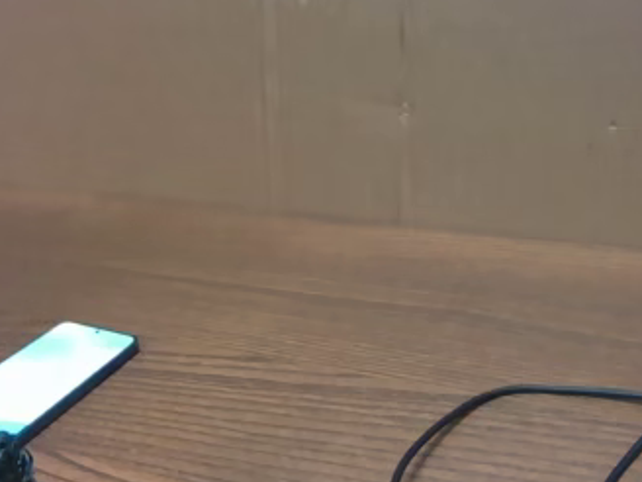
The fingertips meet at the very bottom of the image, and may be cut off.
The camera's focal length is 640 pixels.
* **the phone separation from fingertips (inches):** 15.0
